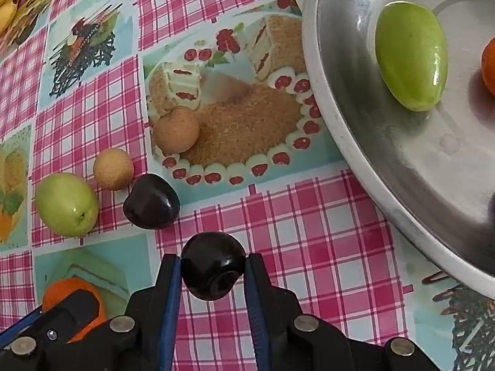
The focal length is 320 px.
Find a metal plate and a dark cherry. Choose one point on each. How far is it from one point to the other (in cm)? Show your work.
Metal plate: pixel (341, 73), depth ~ 13.3 cm
Dark cherry: pixel (213, 273), depth ~ 11.5 cm
Offset across the image ~ 10.2 cm
Depth offset = 13.3 - 11.5 = 1.8 cm
Distance = sqrt(offset across the image**2 + depth offset**2) = sqrt(10.2**2 + 1.8**2) = 10.4 cm
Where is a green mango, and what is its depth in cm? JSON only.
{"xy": [411, 63], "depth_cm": 11.0}
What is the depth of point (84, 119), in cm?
23.1
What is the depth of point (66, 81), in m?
0.257
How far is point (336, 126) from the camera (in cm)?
11.8
